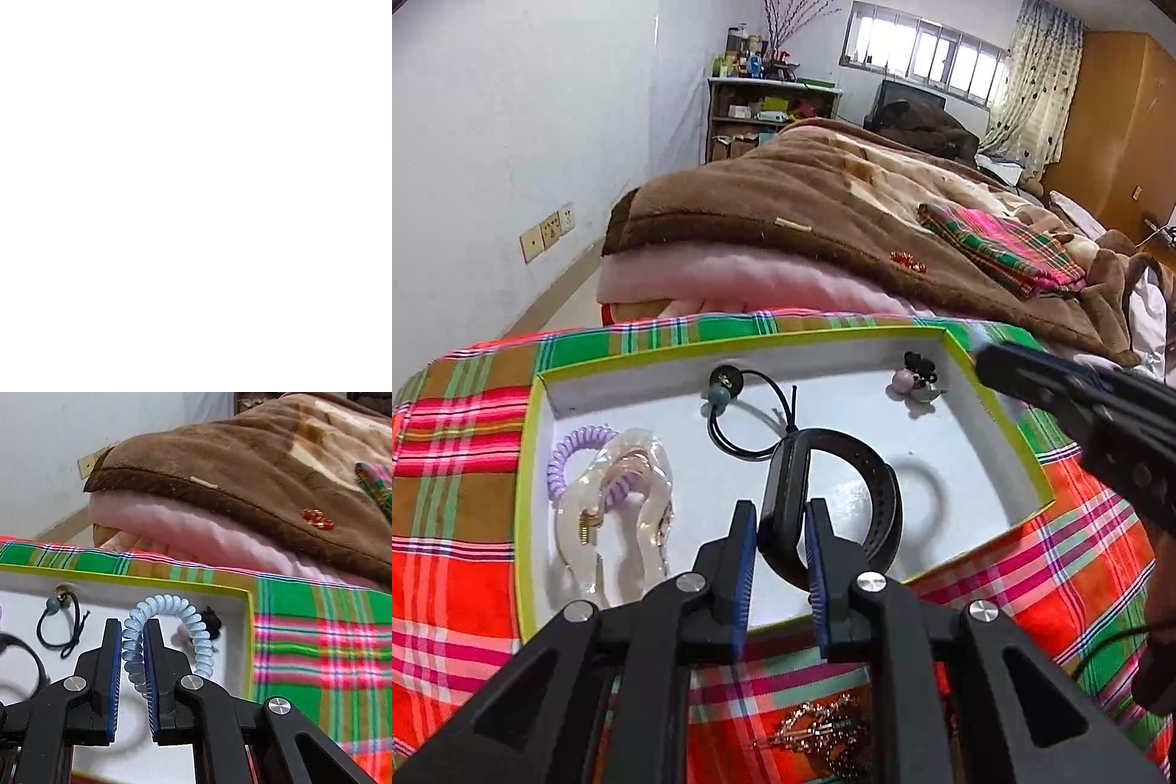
Q: Find which of the surface at column 287, row 717 and the surface at column 160, row 583 lies farther from the camera. Tell me briefly.
A: The farther one is the surface at column 160, row 583.
Q: I need the depth offset of the surface at column 243, row 415 relative to the surface at column 166, row 552, please. Use cm. Tell me briefly.
A: Around 22.1 centimetres, I think.
Q: Tell me how far into the scene the surface at column 68, row 517 sits, measured from the camera. Use cm. Tell me briefly.
A: It's roughly 107.2 centimetres from the lens.
